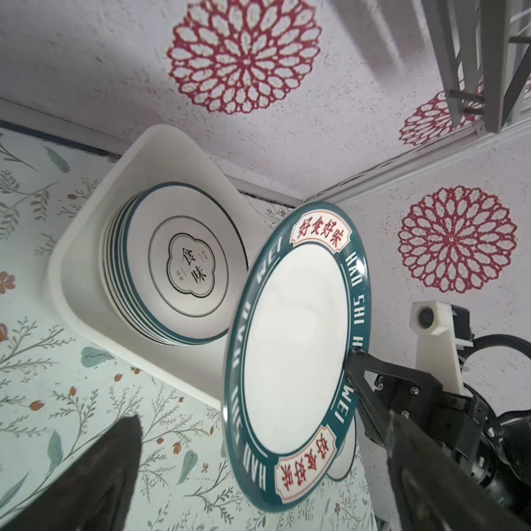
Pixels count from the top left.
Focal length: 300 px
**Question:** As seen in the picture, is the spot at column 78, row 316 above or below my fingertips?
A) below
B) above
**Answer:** B

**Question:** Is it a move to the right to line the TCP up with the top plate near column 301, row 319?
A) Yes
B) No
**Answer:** A

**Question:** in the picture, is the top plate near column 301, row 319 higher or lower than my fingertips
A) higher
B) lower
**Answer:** A

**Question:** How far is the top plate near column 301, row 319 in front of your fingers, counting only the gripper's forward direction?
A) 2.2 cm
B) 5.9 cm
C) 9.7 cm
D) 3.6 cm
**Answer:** C

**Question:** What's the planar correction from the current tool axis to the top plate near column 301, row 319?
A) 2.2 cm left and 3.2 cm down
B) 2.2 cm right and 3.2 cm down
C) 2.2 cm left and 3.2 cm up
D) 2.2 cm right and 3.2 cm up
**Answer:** B

